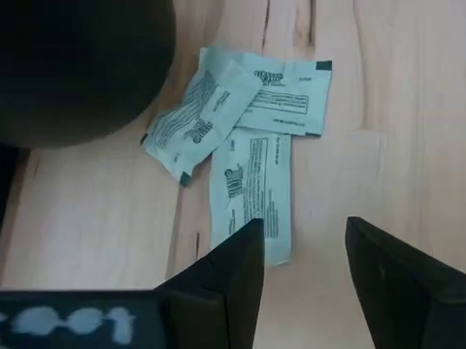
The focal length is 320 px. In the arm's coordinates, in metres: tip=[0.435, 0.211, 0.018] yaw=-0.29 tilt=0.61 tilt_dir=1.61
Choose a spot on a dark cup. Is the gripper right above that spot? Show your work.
Dark cup: at (64, 58)
Going straight down, the gripper lands at: (314, 234)
Gap right in the picture ≈ -0.061 m
Gap up in the picture ≈ 0.047 m
Picture right, in the arm's axes = (cos(yaw), sin(yaw)) = (cos(-0.29), sin(-0.29)) = (0.958, -0.286)
Picture up, in the arm's axes = (-sin(yaw), cos(yaw)) = (0.286, 0.958)
Move = gap right * picture right + gap up * picture up = -0.061 * (0.958, -0.286) + 0.047 * (0.286, 0.958) = (-0.045, 0.062) m
New position = tip + move = (0.435, 0.211) + (-0.045, 0.062) = (0.390, 0.273) m
Distance to move = sqrt((-0.045)^2 + 0.062^2) = 0.077 m
Lined up (within 0.02 m)? 0.077 >= 0.02, so no
